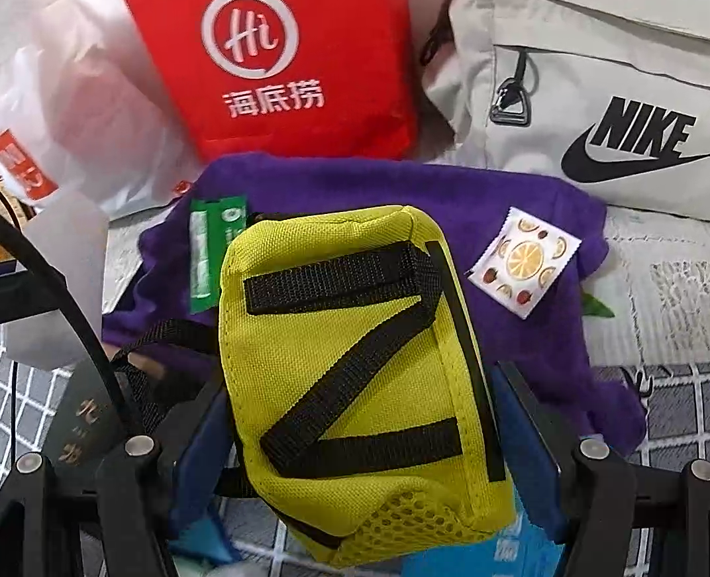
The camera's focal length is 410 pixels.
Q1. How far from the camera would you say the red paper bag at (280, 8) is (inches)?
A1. Roughly 10.0 inches.

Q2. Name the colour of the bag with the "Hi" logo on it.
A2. Red

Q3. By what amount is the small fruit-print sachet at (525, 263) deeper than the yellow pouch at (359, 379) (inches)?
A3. Roughly 6.1 inches.

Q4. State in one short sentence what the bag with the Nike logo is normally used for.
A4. It is used for carrying personal belongings.

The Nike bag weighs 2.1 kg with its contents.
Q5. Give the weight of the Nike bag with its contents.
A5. 2.1 kg

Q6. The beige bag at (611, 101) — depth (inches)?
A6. Roughly 9.3 inches.

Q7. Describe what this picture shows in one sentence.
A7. A gripper is around a small yellow pouch with black straps, above a purple cloth with small packets on it, with a red bag, a whitish plastic bag and a Nike bag behind.

